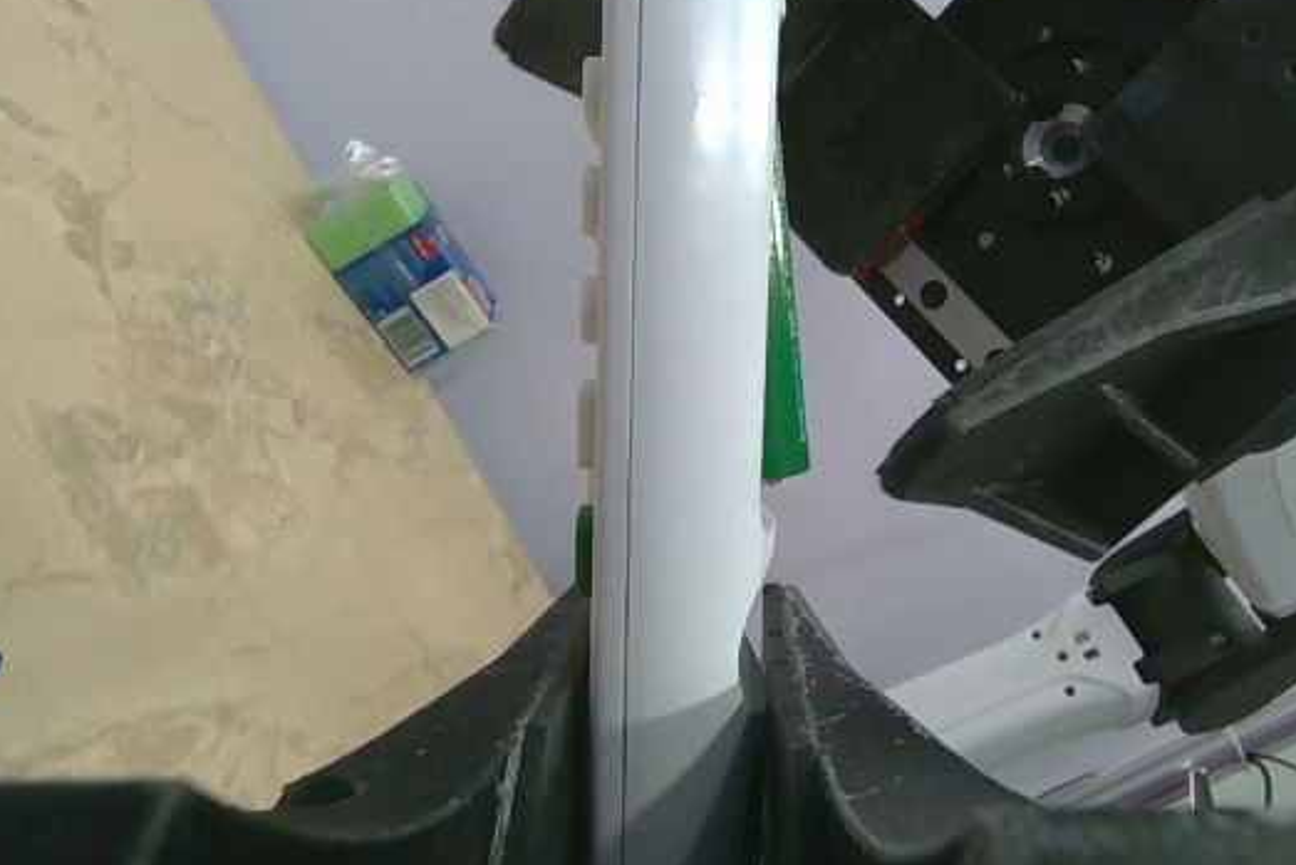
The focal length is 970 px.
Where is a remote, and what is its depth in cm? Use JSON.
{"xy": [680, 291], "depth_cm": 9.2}
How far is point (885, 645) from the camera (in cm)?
81.2
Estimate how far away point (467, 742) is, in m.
0.085
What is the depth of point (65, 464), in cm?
36.7
